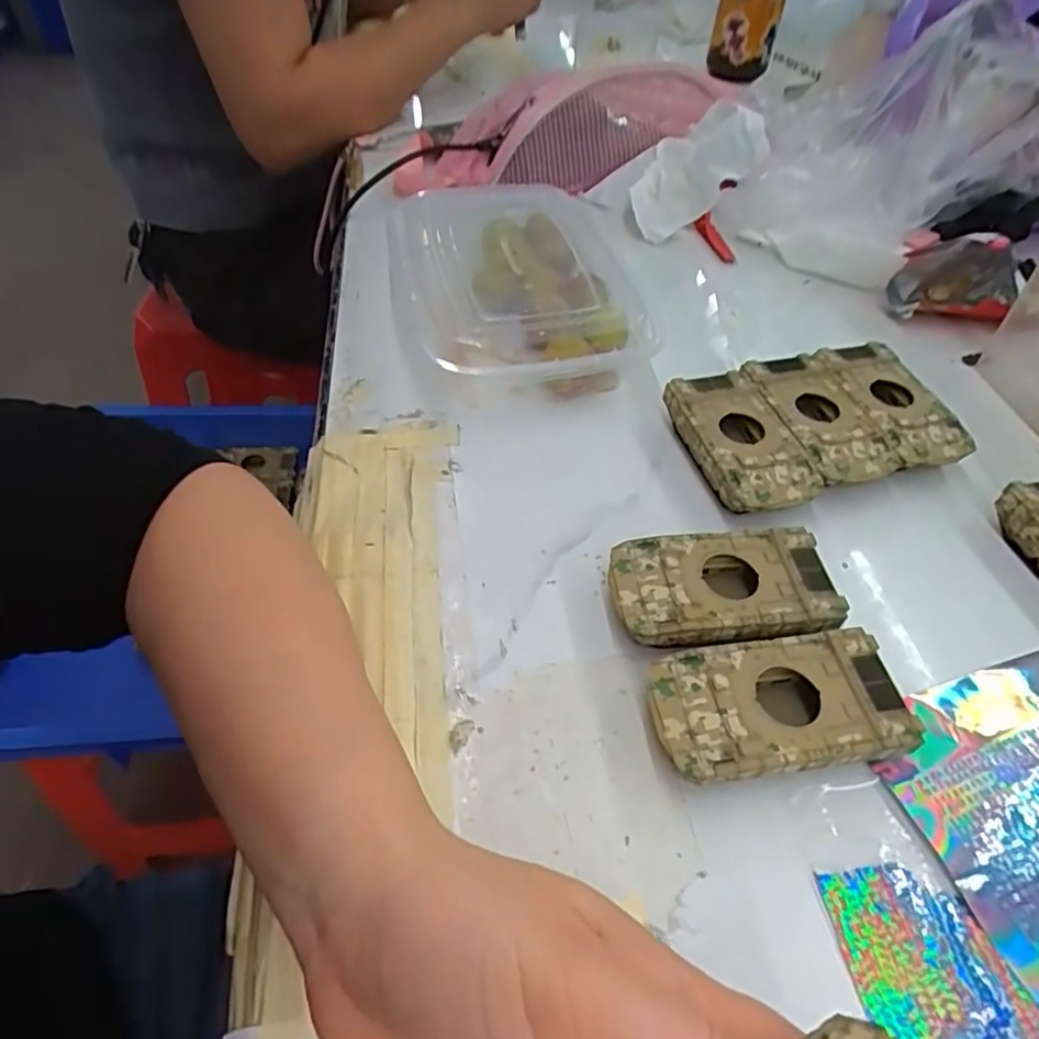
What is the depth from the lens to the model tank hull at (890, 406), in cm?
39.3
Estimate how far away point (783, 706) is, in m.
0.255
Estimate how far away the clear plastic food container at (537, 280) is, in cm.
44.8
